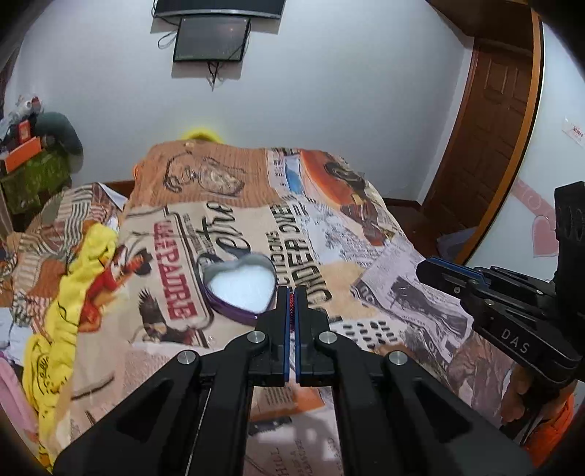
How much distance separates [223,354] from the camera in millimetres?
69

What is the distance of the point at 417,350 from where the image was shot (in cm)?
22.0

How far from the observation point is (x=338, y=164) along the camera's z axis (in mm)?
800

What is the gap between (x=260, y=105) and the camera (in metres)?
1.21

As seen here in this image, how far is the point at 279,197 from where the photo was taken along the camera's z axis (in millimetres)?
580

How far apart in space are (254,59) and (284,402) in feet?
4.80

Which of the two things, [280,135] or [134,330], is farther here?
[280,135]

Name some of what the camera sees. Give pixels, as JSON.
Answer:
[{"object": "brown wooden door", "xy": [486, 146]}, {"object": "red cord bracelet", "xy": [291, 300]}]

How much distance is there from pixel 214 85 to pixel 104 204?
895 mm

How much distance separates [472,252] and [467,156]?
1.03 m

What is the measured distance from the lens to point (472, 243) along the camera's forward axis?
3.223 ft

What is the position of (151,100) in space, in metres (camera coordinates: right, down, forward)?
(-0.841, -0.802, 0.958)

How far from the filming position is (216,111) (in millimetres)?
1153

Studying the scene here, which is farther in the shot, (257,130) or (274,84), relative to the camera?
(257,130)

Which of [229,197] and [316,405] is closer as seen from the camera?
[316,405]

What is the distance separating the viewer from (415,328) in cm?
26.5

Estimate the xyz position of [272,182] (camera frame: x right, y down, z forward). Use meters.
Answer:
(-0.065, -0.167, 0.694)

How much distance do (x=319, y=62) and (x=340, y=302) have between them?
4.711ft
